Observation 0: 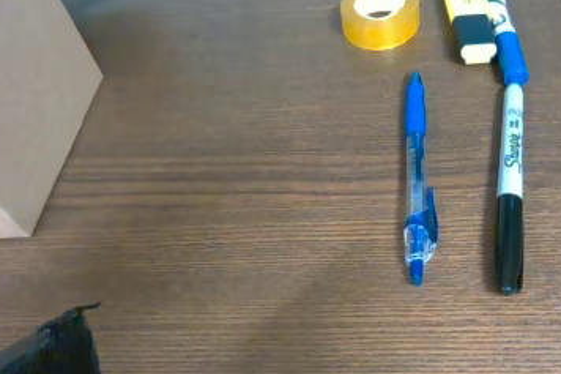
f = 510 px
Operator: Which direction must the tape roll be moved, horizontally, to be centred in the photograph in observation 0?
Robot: Left
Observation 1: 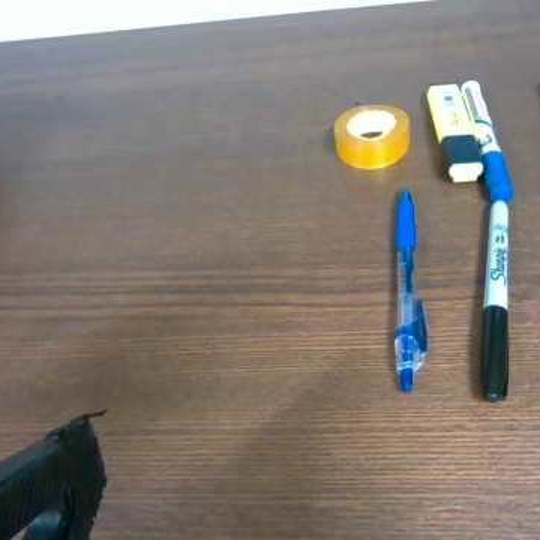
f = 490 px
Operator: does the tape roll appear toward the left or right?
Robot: Right
